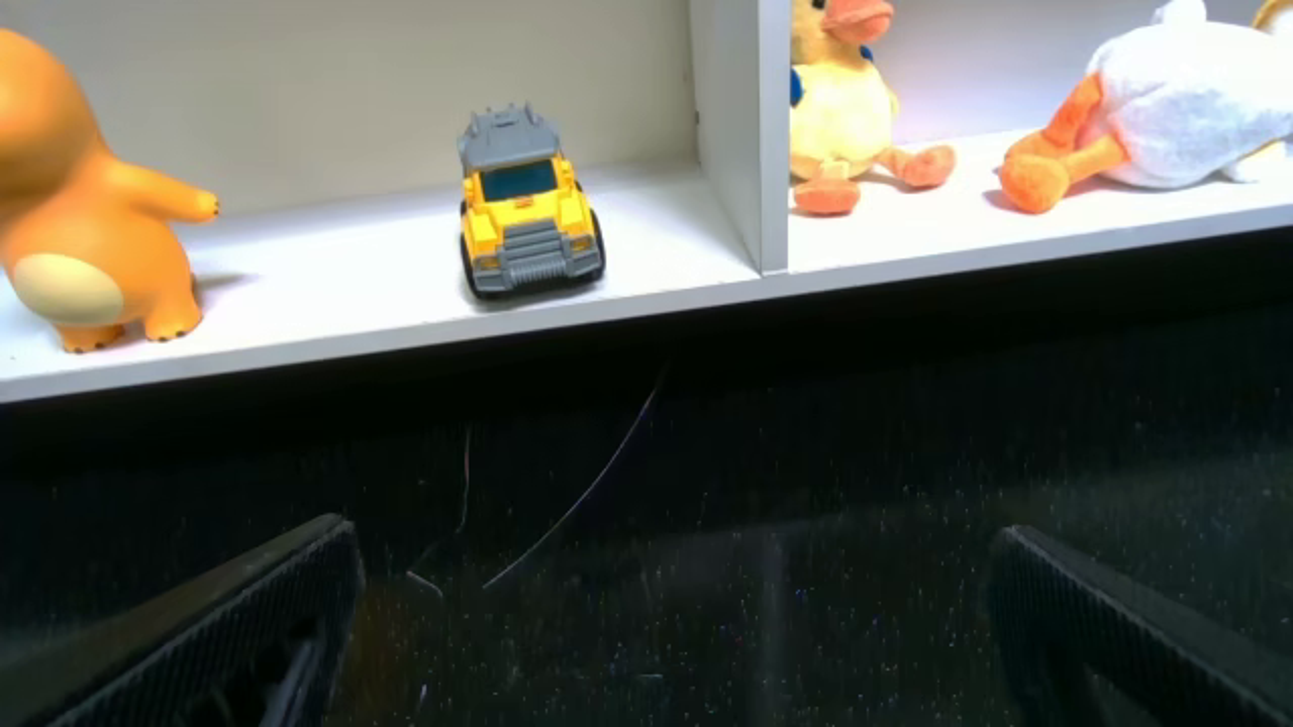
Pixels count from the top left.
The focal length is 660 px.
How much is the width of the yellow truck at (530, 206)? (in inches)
2.2
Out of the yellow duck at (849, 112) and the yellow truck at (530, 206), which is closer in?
yellow truck
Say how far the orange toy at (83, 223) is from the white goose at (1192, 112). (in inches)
19.2
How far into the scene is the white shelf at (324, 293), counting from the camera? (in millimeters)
330
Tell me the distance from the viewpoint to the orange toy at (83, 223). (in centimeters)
27.5
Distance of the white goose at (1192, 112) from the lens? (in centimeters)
29.2
